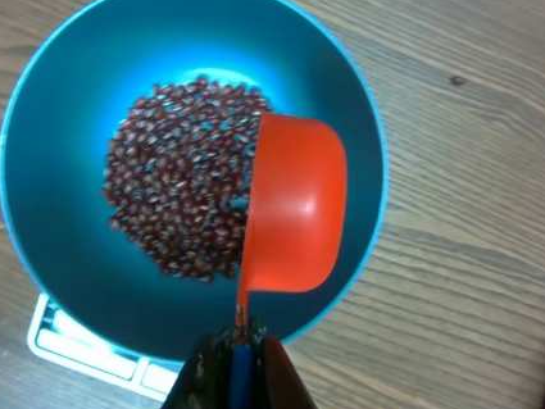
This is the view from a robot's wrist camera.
Please tell me the depth of the point at (355,222) as seen from the camera. (in cm)

20.0 cm

How far is the point at (141,300) from where the picture was taken? (in cm)

21.6 cm

Report the depth value at the point at (499,301). (in cm)

30.0 cm

Please report the distance between the lens and the point at (327,192). (in cm)

12.4 cm

Looking at this photo, what's the depth of the point at (353,382)? (in cm)

29.5 cm

How far away from the viewer does the point at (532,144) sit? (in cm)

29.5 cm

Estimate the distance from the camera to the point at (537,269). (in cm)

30.1 cm

